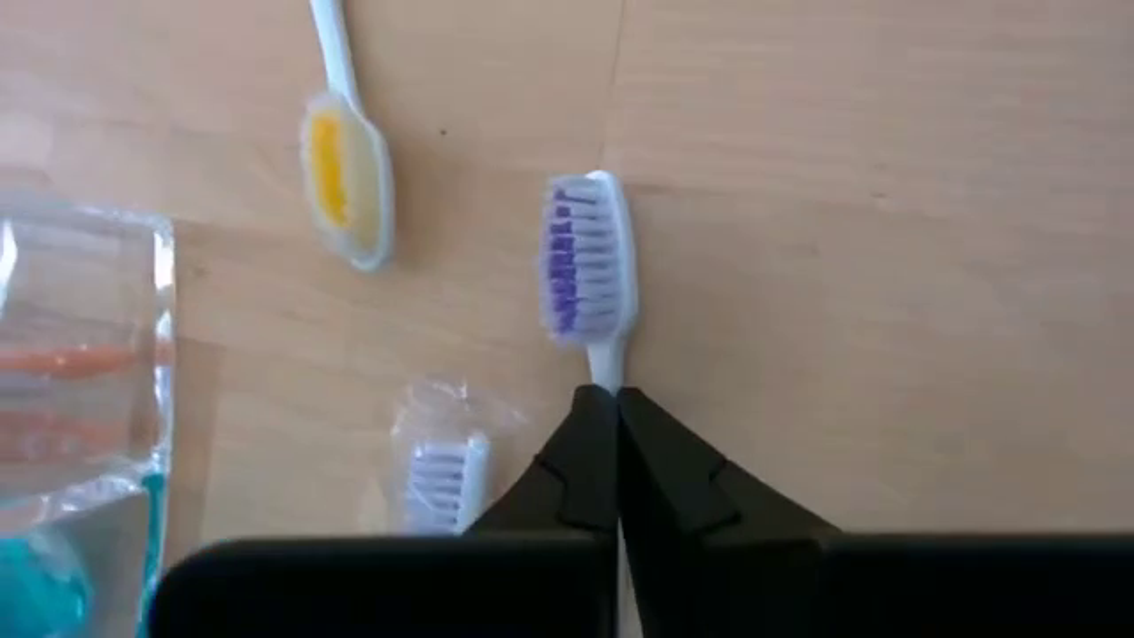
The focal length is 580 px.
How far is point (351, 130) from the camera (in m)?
0.107
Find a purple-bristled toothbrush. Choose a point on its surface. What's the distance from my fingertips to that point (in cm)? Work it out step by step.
Where the fingertips would meet: pixel (620, 412), depth ≈ 10.9 cm
Purple-bristled toothbrush: pixel (589, 273), depth ≈ 10.3 cm
Ahead = object depth - fingertip depth = 10.3 - 10.9 = -0.6 cm
Right of the fingertips ≈ -0.6 cm
Down from the fingertips ≈ -2.6 cm
Straight-line distance = √(ahead² + right² + down²) = √((-0.6)² + (-0.6)² + (-2.6)²) = 2.7 cm
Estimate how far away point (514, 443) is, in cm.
11.3
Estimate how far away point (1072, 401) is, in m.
0.096
